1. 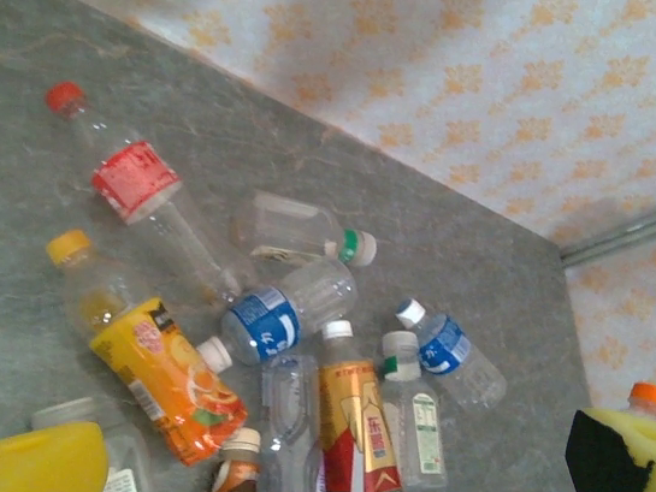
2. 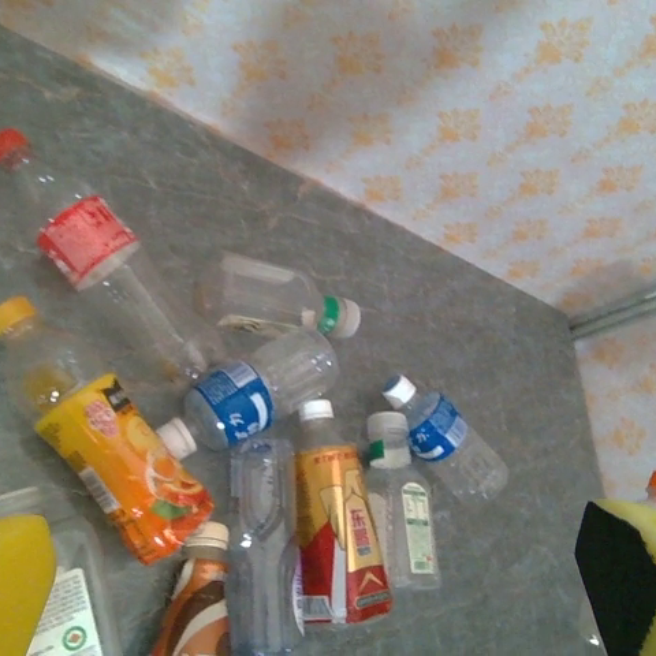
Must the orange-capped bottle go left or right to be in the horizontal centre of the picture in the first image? right
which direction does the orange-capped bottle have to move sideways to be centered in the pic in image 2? right
